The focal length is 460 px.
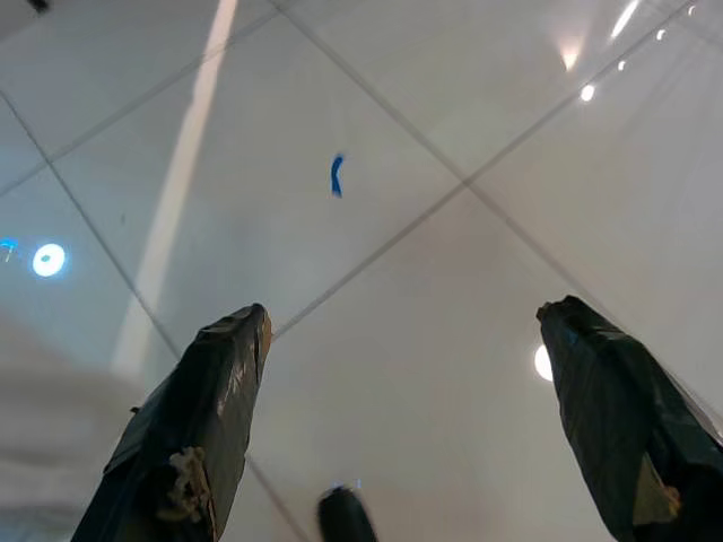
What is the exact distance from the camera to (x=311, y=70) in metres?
0.944

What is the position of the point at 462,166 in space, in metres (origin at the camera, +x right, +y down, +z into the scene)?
(0.189, -0.183, 0.852)

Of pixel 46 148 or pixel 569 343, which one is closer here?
pixel 569 343

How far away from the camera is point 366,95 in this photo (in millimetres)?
921

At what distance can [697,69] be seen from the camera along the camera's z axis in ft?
2.859

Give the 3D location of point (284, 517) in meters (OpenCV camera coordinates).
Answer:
(-0.118, 0.385, 0.687)

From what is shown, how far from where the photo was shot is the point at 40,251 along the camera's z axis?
2.803 ft

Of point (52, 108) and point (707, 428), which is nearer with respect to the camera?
point (707, 428)

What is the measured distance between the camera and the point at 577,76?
0.888 metres

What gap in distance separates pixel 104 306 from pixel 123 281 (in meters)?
0.054

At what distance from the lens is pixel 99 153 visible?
0.908 m

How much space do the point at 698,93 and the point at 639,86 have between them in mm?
105

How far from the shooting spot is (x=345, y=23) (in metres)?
0.975

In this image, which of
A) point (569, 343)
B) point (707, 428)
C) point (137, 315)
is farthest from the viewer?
point (137, 315)

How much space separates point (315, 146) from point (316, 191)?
0.097 metres

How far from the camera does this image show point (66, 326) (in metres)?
0.811

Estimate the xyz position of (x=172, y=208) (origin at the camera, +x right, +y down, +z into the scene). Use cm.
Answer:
(-36.4, -10.7, 87.1)

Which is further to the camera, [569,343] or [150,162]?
[150,162]

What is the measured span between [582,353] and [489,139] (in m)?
0.835

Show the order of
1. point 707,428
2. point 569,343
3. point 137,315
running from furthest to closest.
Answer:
point 137,315, point 569,343, point 707,428

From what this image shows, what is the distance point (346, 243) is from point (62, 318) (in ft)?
1.740

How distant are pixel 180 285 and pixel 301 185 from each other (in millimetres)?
290

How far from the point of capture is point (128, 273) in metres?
0.837
